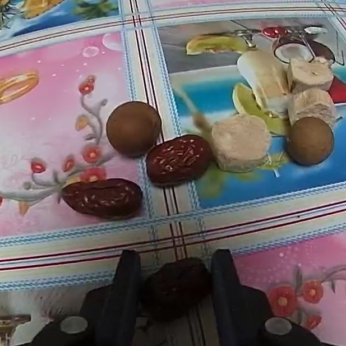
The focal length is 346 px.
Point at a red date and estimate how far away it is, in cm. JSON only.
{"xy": [175, 289], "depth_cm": 11.4}
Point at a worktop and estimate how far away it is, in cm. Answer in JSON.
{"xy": [345, 266], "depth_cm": 12.5}
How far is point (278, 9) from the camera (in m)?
0.217
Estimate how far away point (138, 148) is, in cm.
14.3
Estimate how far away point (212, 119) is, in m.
0.166
